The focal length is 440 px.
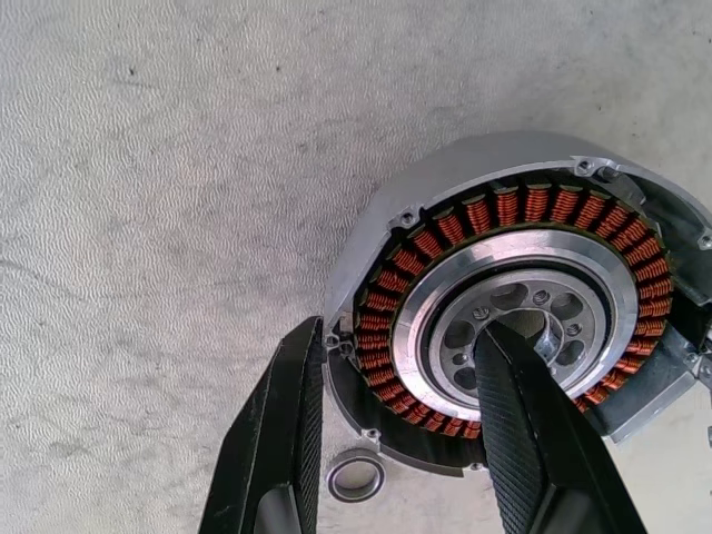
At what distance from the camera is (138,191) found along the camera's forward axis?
0.114 meters

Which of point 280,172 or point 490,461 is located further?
point 280,172

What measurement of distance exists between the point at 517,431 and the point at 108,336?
0.373ft

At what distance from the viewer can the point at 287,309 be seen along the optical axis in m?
0.135

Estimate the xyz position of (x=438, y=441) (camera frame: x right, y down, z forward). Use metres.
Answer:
(0.023, 0.045, 0.114)

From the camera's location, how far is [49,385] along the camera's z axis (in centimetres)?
13.1

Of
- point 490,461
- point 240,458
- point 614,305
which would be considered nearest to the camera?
point 240,458

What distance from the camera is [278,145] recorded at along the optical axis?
0.115 m

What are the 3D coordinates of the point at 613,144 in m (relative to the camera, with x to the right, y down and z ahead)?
(0.077, -0.036, 0.129)

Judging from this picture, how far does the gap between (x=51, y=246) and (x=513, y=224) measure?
11.6 centimetres

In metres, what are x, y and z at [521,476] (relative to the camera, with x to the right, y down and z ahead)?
(0.027, 0.033, 0.069)

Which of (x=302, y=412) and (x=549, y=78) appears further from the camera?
(x=549, y=78)

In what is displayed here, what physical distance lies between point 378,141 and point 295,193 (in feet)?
0.087

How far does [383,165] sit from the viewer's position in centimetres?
12.1

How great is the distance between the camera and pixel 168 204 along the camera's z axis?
11.6 centimetres

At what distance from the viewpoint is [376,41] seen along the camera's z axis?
11.0 centimetres

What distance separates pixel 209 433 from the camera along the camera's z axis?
14.8 centimetres

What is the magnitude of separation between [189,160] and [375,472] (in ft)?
0.422

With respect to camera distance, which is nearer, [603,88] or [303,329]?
[303,329]

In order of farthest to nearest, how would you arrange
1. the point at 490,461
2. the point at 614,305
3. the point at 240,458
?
the point at 614,305
the point at 490,461
the point at 240,458

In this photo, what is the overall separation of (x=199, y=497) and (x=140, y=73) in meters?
0.140

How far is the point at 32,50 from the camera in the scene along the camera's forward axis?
0.322ft

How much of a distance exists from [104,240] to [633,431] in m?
0.144
